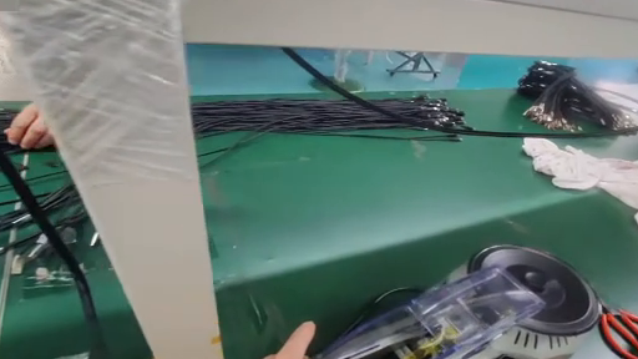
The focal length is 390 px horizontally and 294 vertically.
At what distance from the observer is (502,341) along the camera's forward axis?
1.018 feet

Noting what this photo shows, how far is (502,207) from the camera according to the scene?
2.138 ft

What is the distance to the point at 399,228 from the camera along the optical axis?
581 millimetres

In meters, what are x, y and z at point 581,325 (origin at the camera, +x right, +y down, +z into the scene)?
(0.226, 0.167, 0.310)

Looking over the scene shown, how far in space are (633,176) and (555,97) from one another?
0.464 m

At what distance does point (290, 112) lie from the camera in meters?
0.891

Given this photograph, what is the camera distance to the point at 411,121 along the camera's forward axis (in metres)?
0.928

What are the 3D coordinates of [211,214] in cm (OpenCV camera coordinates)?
(-14.6, 6.5, 58.8)

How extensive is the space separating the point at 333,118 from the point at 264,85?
24.8 cm

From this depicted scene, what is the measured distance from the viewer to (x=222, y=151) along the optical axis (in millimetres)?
740

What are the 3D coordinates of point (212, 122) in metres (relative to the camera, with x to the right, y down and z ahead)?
(-0.206, -0.154, 0.830)

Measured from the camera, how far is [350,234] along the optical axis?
0.568m

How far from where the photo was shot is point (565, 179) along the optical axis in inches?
30.03

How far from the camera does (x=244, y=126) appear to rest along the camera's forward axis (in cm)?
83.1
